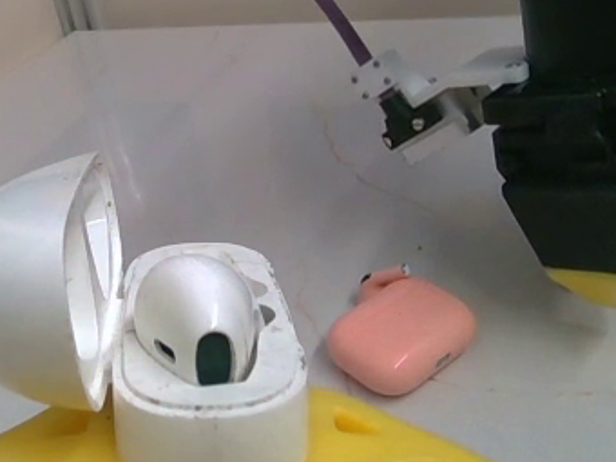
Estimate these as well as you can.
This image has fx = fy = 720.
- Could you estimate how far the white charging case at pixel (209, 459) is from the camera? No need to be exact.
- 7 centimeters
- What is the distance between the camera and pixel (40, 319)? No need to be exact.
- 7 centimeters
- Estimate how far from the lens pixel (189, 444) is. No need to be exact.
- 7 centimeters
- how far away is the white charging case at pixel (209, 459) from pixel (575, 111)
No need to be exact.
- 23 centimeters
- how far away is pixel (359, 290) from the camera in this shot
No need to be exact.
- 34 centimeters
